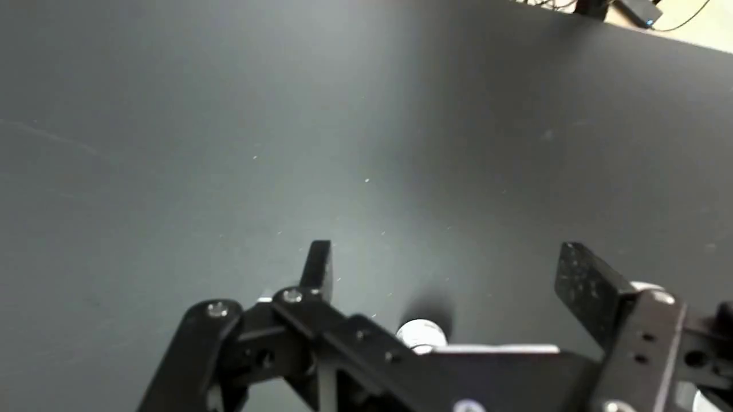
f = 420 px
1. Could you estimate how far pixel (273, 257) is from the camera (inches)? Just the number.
18.3
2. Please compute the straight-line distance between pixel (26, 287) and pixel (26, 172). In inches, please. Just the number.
5.2
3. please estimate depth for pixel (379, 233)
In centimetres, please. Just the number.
45.6
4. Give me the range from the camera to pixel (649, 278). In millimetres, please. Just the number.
451
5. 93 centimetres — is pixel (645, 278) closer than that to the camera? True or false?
true
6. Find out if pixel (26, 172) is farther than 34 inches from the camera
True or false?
false
